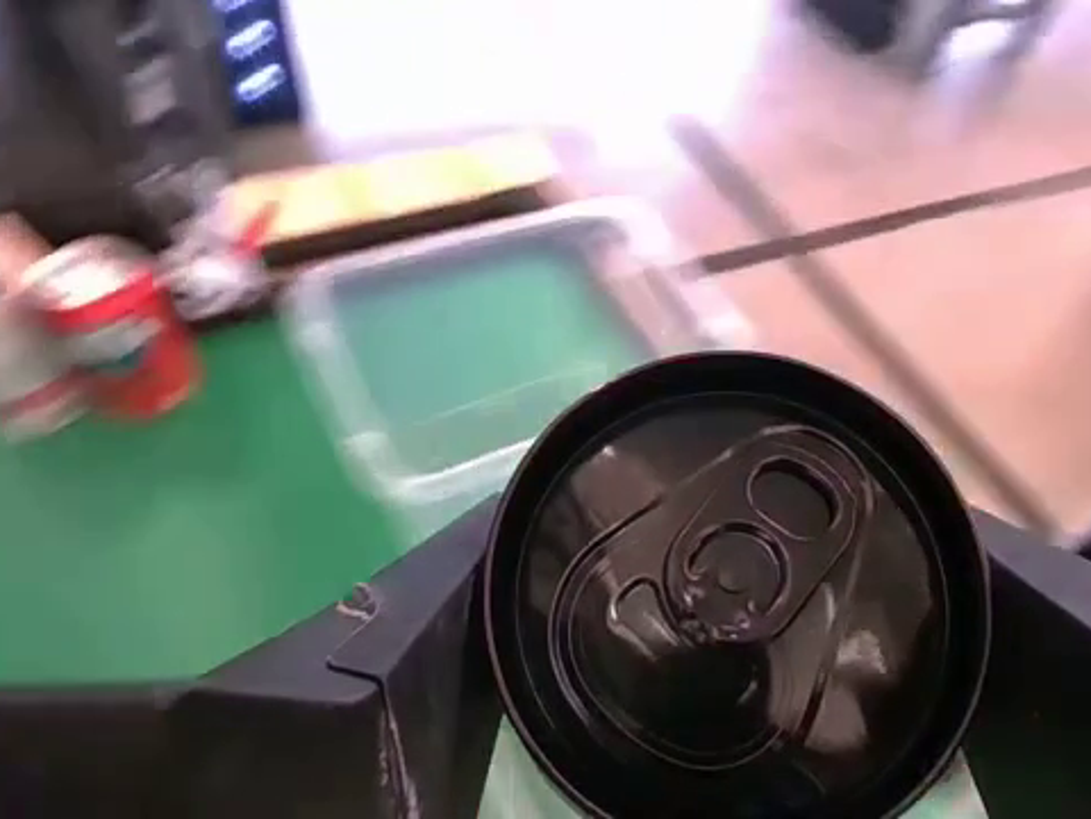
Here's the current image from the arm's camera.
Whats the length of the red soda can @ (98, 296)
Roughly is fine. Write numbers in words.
Thirteen centimetres

